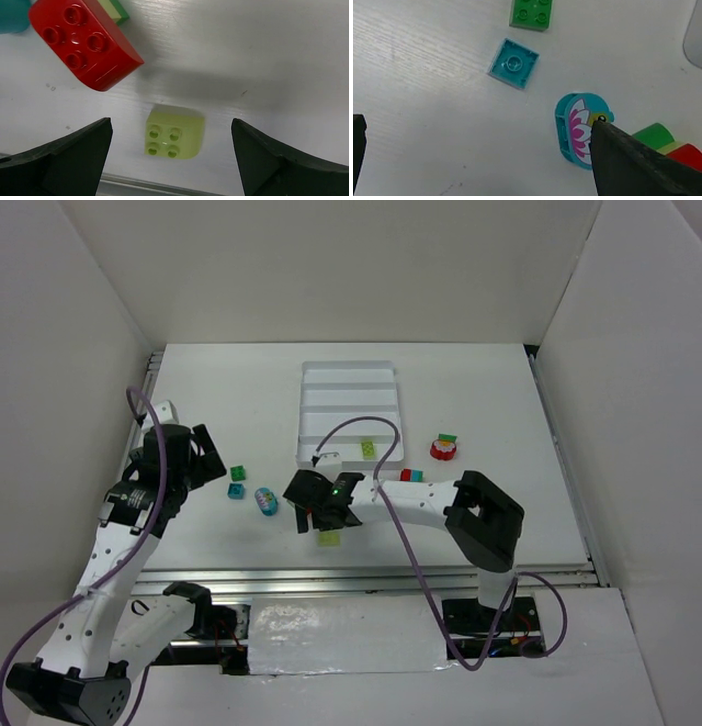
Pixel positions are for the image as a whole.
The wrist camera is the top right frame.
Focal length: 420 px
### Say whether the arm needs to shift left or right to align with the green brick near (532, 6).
right

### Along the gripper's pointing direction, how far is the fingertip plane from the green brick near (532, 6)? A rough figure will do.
19 centimeters

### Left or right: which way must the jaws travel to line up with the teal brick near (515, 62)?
right

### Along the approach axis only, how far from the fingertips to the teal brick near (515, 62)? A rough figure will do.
15 centimeters

